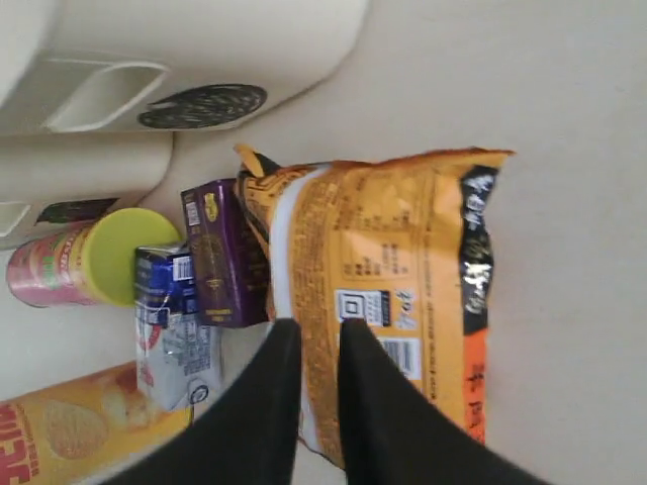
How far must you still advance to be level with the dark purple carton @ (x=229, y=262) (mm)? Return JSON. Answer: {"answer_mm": 158}
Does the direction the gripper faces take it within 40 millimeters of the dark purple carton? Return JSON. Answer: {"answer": false}
